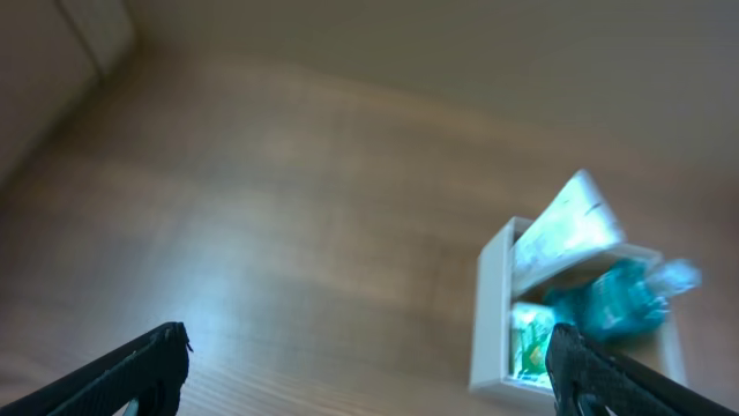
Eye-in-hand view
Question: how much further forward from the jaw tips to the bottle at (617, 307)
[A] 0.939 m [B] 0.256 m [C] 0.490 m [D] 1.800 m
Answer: [B]

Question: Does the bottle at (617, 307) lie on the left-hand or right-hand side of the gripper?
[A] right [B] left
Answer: [A]

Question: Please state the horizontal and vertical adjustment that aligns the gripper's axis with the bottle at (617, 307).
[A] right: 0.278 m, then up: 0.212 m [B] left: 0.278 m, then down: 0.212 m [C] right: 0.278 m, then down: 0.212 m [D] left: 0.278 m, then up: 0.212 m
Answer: [C]

